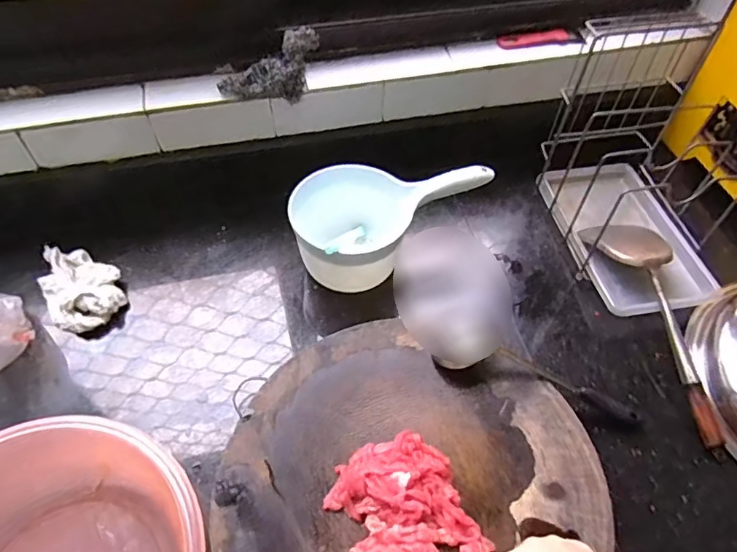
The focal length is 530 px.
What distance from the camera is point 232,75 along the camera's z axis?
672mm

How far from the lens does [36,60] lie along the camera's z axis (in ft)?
2.124

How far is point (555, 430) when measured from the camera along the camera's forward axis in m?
0.543

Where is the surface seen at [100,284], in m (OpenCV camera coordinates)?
(-0.334, 0.011, 0.668)

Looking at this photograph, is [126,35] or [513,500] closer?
[513,500]

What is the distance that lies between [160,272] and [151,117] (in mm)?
202

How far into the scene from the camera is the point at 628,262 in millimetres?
667

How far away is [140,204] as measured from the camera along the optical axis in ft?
2.371

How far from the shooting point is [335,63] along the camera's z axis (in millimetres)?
710

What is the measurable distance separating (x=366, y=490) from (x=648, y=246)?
0.467 metres

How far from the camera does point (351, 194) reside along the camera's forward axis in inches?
26.83

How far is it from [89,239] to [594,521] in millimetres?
695

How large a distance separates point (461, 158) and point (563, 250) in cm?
20.4

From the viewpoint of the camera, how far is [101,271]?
26.84 inches

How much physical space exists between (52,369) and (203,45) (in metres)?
0.440

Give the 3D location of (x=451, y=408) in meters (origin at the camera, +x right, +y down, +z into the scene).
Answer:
(0.087, 0.140, 0.553)

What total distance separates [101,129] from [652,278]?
71.6 centimetres

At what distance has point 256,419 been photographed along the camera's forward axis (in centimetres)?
54.5

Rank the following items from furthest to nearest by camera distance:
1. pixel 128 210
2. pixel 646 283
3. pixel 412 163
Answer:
pixel 412 163
pixel 128 210
pixel 646 283

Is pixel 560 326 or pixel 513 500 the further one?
pixel 560 326

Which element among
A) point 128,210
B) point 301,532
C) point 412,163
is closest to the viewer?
point 301,532

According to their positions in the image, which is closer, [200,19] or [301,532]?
[301,532]

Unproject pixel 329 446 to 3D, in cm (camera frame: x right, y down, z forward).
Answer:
(-3.9, 17.2, 53.2)
